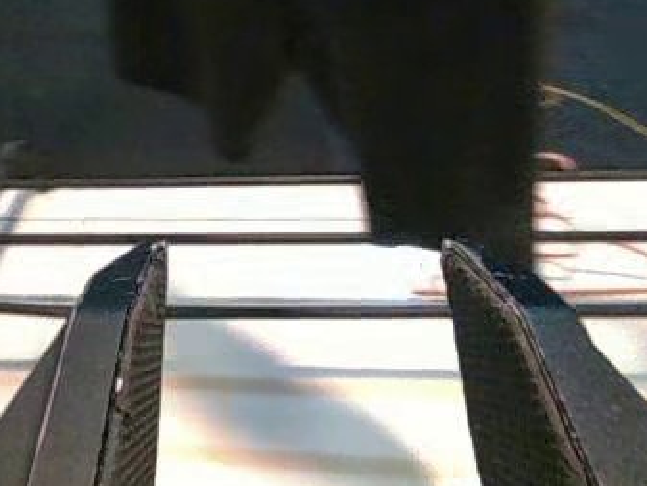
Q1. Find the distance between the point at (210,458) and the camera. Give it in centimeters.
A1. 88.8 centimeters.

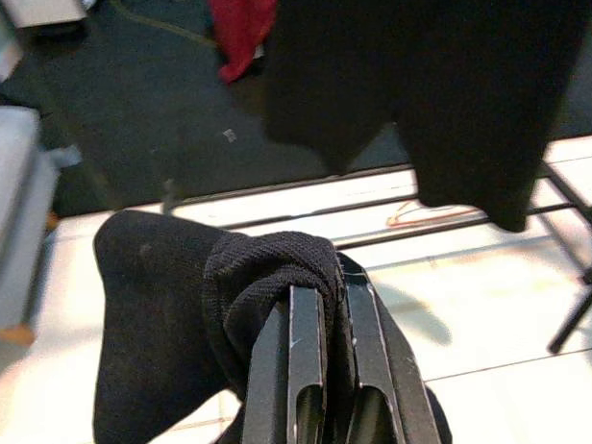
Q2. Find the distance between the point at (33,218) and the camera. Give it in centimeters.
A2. 87.0 centimeters.

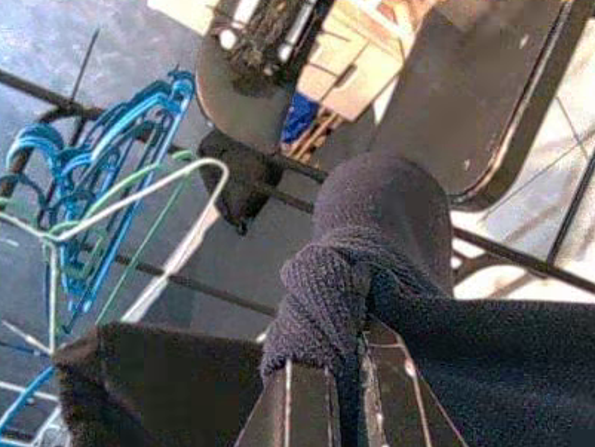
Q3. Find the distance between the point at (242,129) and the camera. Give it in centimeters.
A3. 85.9 centimeters.

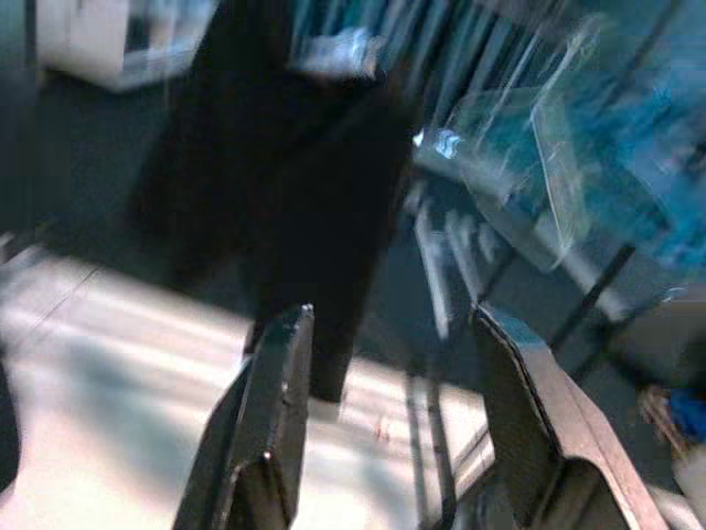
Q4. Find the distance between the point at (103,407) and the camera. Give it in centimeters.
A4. 87.9 centimeters.

